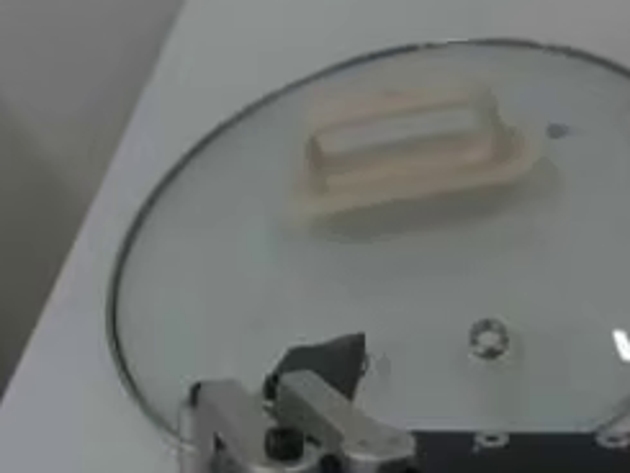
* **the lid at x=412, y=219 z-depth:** 38 centimeters
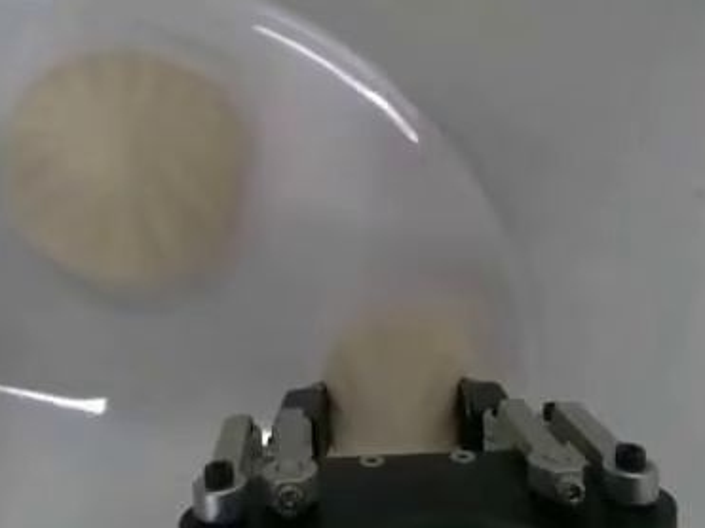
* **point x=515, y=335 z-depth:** 27 centimeters
